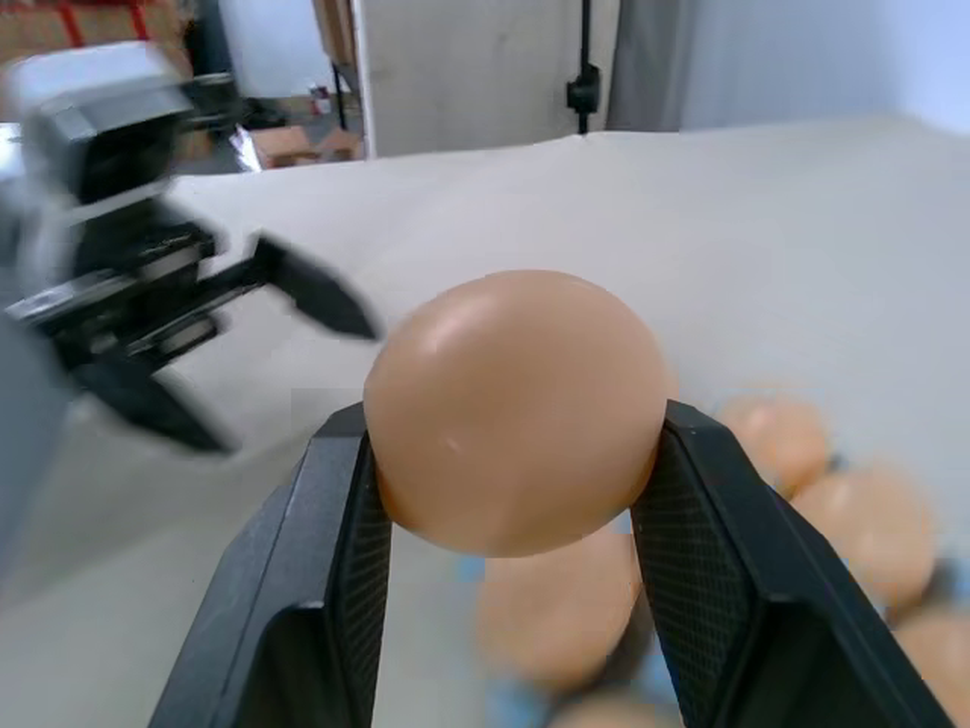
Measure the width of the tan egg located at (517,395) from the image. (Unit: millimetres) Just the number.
40
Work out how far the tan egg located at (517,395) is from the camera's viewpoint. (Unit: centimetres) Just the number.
7
